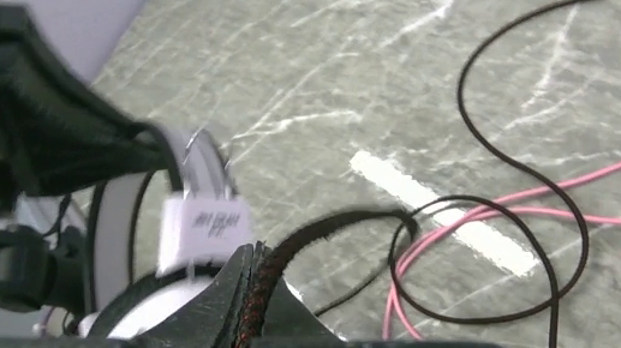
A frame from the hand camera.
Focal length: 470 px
Does the white tag at column 204, row 229 fit in 50 millimetres of space side to side? Answer yes or no.
Answer:
yes
Looking at this photo, what's the depth of the ear cup? No need to be exact. Write numbers in words.
Answer:
two hundred five millimetres
